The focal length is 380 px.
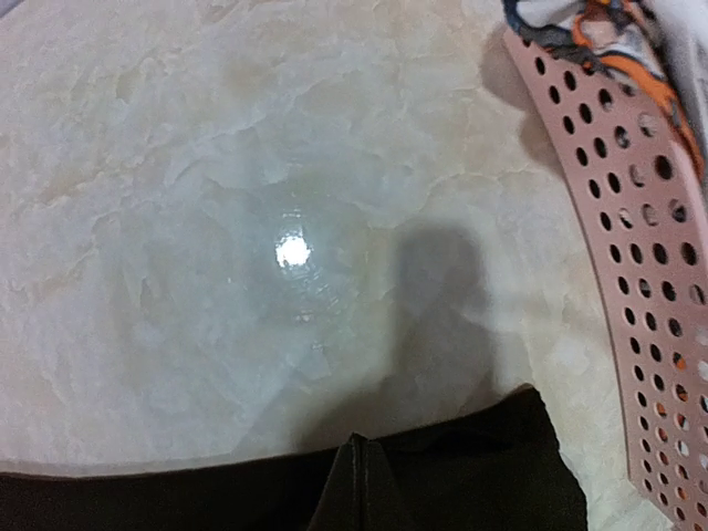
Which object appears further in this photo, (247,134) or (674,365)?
(247,134)

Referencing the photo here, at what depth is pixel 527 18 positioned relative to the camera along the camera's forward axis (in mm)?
96

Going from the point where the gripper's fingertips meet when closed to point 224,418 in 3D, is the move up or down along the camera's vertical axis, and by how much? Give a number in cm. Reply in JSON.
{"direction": "down", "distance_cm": 2.1}

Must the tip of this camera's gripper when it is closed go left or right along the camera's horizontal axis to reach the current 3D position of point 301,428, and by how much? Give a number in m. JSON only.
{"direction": "left", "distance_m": 0.026}

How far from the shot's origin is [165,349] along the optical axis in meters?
0.162

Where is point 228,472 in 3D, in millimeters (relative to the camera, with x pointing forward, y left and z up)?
(159, 63, -103)

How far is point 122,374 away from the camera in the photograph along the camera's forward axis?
162 mm

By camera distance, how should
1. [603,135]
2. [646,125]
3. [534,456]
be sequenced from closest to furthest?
1. [646,125]
2. [603,135]
3. [534,456]

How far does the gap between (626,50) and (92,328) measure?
0.803 ft

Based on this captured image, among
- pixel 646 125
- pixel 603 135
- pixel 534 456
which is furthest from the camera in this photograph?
pixel 534 456

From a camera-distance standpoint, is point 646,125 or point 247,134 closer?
point 646,125

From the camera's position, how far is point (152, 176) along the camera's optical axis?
16.3cm

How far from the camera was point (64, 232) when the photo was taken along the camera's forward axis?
0.534 feet

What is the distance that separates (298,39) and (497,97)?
10.2 cm

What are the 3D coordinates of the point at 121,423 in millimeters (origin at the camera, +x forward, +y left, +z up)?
(162, 125, -85)

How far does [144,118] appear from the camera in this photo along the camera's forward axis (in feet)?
0.534

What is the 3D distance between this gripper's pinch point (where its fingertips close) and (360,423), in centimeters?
7.1

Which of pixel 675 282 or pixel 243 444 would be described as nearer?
pixel 675 282

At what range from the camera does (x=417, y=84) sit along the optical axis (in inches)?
6.39

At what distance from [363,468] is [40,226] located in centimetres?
21.3

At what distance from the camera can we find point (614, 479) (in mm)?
161

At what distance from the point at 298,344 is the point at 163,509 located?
12.7 cm

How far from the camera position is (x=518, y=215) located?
6.37 inches

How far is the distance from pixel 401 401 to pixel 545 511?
10.5cm

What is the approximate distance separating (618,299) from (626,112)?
86 millimetres

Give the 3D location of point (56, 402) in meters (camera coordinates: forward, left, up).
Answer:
(0.163, 0.175, -0.081)

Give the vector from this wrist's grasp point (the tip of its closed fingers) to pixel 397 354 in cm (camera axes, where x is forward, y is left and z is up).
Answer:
(6.9, -1.7, 1.3)
